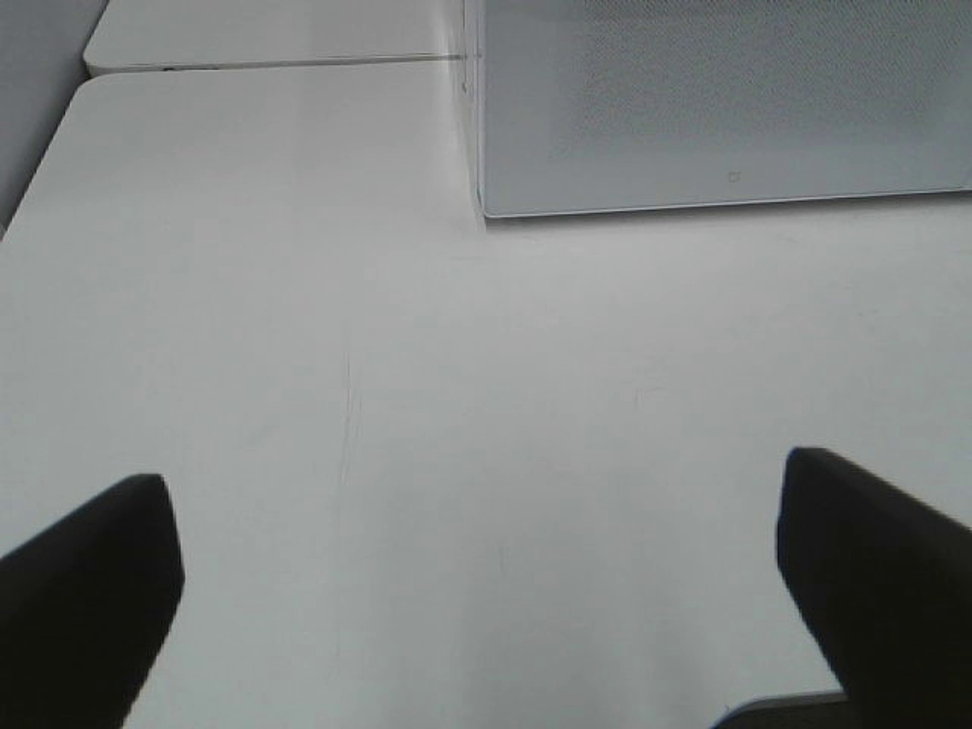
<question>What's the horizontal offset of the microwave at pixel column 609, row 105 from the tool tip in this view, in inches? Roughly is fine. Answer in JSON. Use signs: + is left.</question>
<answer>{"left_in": -3}</answer>
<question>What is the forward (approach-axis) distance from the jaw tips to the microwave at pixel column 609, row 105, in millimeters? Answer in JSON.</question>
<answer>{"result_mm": 378}</answer>
